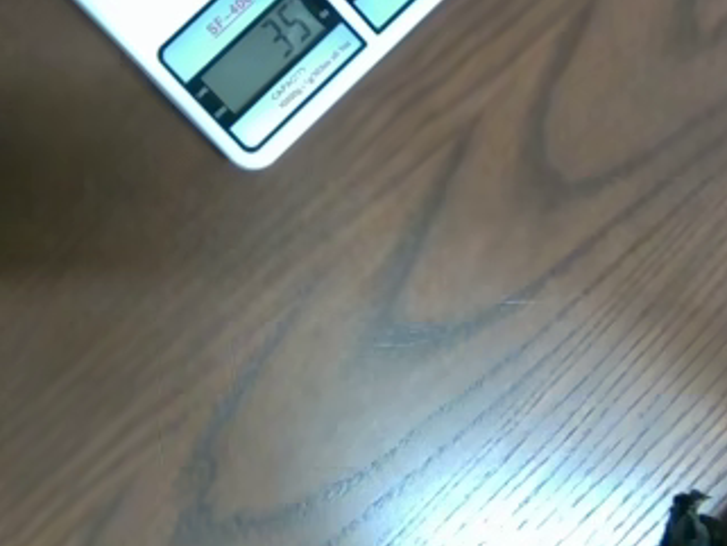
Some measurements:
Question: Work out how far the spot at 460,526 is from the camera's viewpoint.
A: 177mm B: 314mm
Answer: B: 314mm

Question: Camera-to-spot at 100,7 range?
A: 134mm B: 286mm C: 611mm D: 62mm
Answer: B: 286mm

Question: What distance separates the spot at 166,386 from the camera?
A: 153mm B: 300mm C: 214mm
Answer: B: 300mm

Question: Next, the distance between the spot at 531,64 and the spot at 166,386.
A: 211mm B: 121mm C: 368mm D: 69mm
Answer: A: 211mm

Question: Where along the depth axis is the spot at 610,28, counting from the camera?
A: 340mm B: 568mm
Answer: A: 340mm

